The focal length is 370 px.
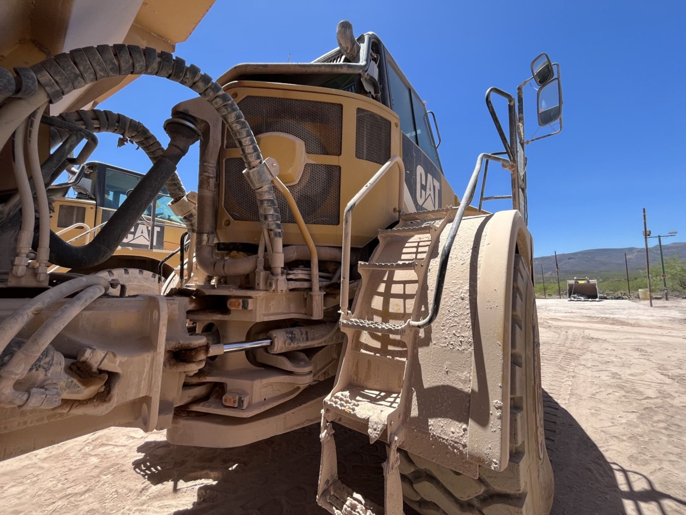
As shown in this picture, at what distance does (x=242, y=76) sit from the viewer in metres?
2.73

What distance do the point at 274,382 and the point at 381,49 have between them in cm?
283

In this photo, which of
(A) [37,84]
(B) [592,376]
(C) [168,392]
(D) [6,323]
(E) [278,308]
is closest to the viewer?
(D) [6,323]

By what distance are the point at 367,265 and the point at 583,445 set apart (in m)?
2.78

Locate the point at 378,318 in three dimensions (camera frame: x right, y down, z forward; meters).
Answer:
(0.20, 0.33, 2.00)

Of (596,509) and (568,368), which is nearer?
(596,509)

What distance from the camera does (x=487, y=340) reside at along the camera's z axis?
158cm

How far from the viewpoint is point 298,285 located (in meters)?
2.24

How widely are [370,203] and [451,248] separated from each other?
3.34 ft

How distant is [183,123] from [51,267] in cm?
256

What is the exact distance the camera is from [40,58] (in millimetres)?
2199

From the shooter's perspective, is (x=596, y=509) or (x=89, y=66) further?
(x=596, y=509)

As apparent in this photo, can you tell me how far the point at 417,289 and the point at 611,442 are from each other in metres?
2.85

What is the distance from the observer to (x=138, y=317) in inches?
65.0

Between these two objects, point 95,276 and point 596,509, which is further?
point 596,509

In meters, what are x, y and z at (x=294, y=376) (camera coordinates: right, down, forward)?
(-0.29, 0.72, 2.22)

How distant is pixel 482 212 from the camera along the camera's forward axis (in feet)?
12.3

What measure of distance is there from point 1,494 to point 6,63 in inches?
104

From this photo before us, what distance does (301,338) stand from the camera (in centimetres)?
222

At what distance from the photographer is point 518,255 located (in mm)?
2131

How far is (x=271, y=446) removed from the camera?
3020 mm

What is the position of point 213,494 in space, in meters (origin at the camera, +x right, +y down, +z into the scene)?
(-0.84, 1.53, 2.36)

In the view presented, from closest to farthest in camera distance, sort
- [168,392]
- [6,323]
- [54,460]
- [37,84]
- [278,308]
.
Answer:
[6,323], [37,84], [168,392], [278,308], [54,460]
